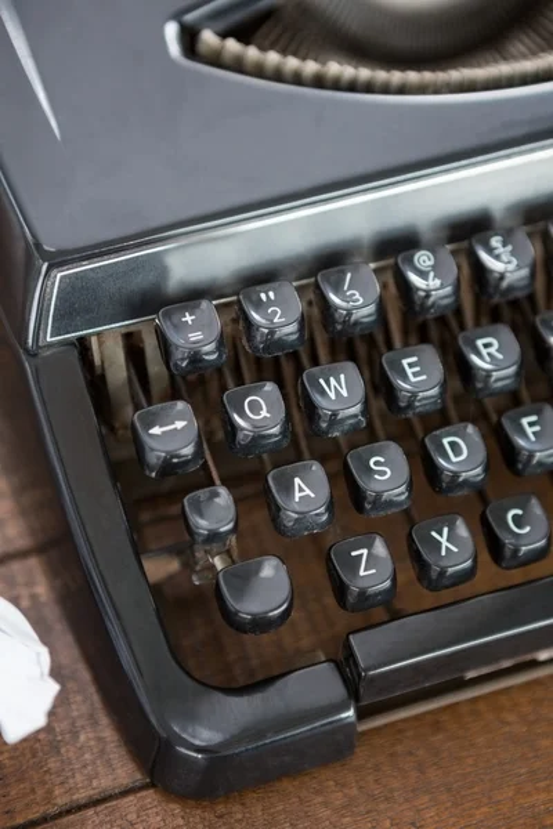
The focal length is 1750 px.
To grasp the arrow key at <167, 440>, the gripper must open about 0.5 inches.
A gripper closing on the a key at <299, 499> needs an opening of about 0.5 inches.
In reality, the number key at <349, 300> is 0.5 inches wide.
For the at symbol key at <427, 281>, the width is 0.5 inches.
